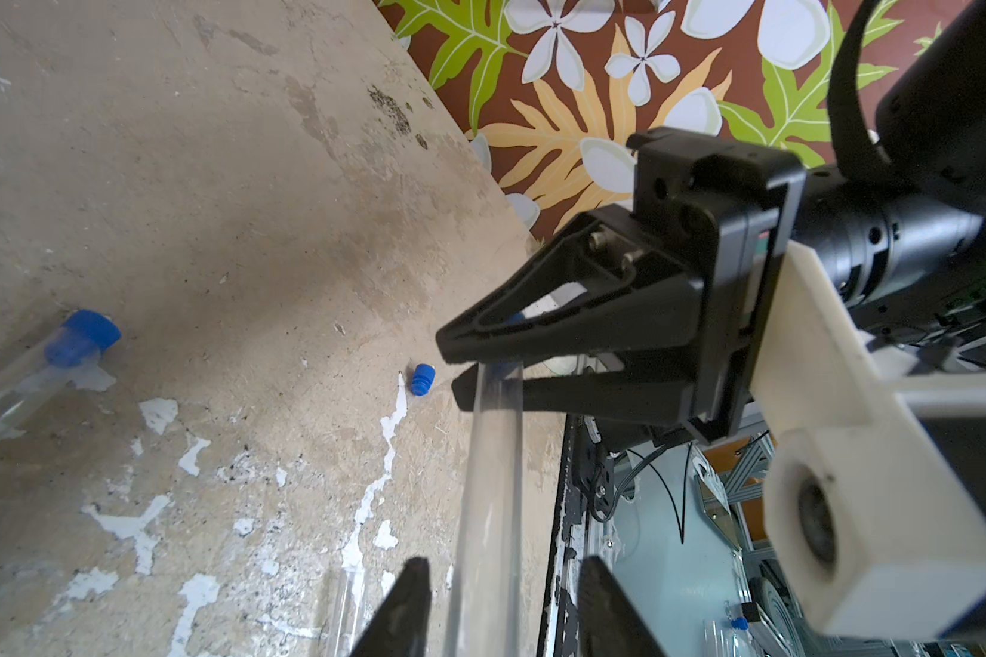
In the photo, the blue stopper located at column 88, row 334 is found to the left of the gripper.
To be in line with the bare tube located at column 481, row 635, the fingertips should slide 0.5cm to the left.
Counting only the direction the gripper points, the blue stopper located at column 88, row 334 is ahead of the jaw tips by 8.3cm.
The bare tube located at column 481, row 635 has a depth from the camera of 8.4cm.
